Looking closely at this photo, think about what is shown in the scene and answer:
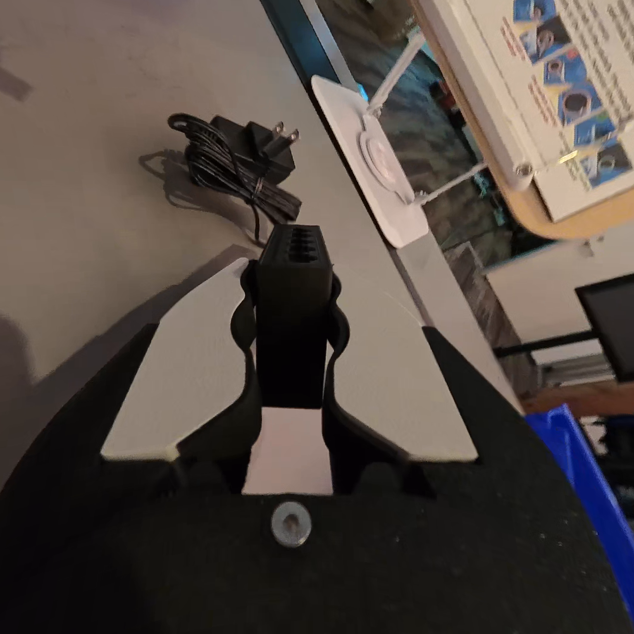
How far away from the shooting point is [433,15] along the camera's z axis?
270mm

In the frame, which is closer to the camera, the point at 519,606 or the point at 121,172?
the point at 519,606

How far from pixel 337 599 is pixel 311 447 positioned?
166 millimetres

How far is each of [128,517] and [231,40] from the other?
1.178 feet

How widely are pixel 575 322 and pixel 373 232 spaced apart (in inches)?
163.78

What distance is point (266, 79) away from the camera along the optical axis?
297 millimetres

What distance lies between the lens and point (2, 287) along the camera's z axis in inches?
4.48

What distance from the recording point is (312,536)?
0.165ft

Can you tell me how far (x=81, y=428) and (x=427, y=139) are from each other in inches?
192.48

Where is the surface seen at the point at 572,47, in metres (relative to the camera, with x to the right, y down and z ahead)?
(0.204, -0.220, 0.270)

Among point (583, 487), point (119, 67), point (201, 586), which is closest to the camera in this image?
point (201, 586)

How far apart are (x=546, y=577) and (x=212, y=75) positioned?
0.312 meters

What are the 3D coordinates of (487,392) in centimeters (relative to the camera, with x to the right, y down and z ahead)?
(3.7, 1.6, 7.9)

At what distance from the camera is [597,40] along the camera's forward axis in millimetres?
266

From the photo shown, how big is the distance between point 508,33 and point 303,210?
0.734 feet

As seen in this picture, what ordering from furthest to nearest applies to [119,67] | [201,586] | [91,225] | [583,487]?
1. [583,487]
2. [119,67]
3. [91,225]
4. [201,586]

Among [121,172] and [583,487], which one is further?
[583,487]

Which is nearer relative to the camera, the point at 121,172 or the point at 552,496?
the point at 552,496

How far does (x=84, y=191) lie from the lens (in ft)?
0.474

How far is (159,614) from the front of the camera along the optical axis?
42 mm

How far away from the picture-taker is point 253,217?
0.747 ft

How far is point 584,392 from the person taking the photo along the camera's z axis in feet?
8.346

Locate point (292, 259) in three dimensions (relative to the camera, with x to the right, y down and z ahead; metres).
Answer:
(-0.009, -0.020, 0.111)
